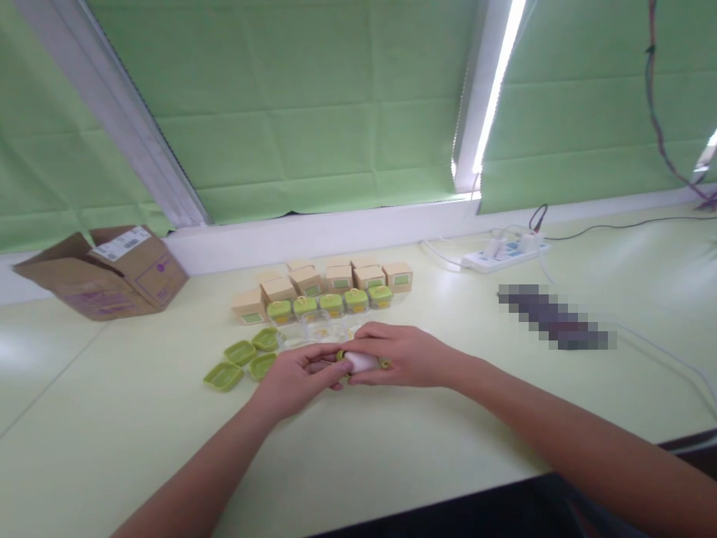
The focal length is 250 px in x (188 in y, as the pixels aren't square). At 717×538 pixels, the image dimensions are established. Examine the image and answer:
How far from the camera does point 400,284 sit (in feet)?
1.66

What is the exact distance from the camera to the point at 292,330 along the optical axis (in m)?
0.43

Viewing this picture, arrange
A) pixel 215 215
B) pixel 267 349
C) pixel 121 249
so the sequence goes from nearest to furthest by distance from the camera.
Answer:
pixel 267 349, pixel 121 249, pixel 215 215

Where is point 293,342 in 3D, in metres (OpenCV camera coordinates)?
(-0.113, 0.169, 0.426)

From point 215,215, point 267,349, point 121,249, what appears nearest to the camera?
point 267,349

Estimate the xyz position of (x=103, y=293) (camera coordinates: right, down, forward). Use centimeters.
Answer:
(-49.0, 6.1, 45.9)

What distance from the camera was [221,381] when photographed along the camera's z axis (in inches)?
13.73

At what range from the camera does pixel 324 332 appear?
1.365 feet

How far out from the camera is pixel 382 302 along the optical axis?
0.47 meters

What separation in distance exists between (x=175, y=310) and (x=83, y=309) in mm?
161

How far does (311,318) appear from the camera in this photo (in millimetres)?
459

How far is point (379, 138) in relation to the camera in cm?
66.1

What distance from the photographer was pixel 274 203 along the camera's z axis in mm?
708

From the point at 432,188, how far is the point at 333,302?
1.840 ft

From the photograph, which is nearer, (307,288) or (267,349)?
(267,349)

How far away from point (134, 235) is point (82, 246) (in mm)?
92

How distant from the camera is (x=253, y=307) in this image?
444 millimetres

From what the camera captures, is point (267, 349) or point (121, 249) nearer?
point (267, 349)

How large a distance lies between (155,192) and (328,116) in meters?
0.47

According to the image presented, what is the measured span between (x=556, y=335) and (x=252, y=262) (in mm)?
806

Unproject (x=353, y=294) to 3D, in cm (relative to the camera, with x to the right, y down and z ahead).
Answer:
(-0.9, 6.4, 46.7)

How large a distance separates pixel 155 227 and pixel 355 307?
0.64 metres
